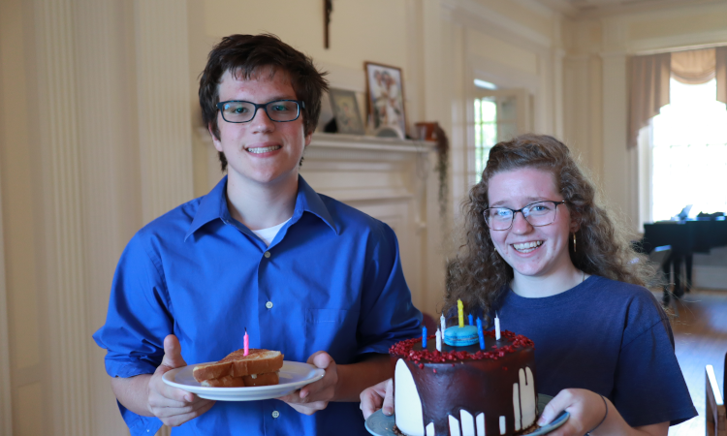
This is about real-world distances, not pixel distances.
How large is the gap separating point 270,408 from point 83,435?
1.70 metres

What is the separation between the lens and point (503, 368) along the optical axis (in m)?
1.01

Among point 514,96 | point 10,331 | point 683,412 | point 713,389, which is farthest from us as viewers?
point 514,96

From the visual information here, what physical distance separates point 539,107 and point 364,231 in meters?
6.51

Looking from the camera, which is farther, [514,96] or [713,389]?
[514,96]

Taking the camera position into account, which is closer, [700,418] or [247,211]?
[247,211]

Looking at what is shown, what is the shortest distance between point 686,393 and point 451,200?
14.4ft

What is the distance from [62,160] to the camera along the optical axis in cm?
246

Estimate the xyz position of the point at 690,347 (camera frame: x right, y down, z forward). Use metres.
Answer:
(2.68, 1.06, 5.02)

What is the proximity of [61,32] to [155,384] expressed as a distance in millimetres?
1903

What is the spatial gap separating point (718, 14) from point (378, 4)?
511cm

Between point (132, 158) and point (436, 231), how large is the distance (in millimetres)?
2970

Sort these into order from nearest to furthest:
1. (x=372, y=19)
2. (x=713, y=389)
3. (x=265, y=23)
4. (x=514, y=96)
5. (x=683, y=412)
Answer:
(x=683, y=412) → (x=713, y=389) → (x=265, y=23) → (x=372, y=19) → (x=514, y=96)

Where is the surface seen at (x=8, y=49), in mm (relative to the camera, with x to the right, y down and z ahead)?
(-1347, -638, 2318)

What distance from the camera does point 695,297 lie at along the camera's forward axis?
7.17 meters

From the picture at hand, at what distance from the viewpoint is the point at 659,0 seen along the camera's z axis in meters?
7.51

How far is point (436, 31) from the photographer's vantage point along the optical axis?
5.07 meters

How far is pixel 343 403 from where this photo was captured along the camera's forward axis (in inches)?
53.0

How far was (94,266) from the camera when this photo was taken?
259cm

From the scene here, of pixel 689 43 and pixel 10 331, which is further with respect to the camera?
pixel 689 43

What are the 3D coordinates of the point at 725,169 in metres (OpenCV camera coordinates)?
(4.42, -0.60, 7.46)

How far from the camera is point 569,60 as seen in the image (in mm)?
8211

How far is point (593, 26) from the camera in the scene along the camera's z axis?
26.5 feet
